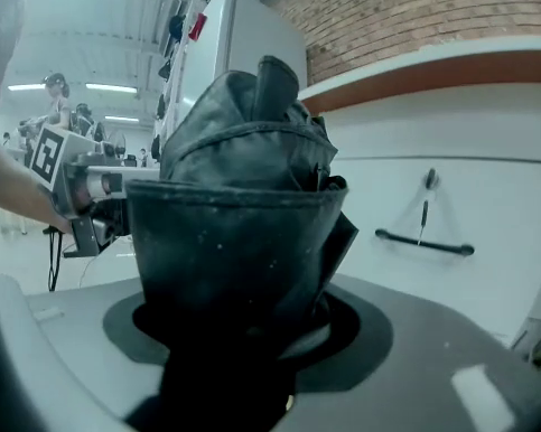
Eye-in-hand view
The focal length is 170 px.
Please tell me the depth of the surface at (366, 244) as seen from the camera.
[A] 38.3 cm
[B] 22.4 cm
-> [B] 22.4 cm
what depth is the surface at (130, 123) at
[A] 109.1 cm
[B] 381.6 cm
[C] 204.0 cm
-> [B] 381.6 cm
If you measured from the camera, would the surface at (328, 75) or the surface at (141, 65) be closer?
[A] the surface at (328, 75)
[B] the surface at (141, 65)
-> [A] the surface at (328, 75)
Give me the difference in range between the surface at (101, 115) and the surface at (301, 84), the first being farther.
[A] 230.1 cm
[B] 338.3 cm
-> [A] 230.1 cm
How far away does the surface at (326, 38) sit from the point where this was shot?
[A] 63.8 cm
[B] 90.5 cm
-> [A] 63.8 cm
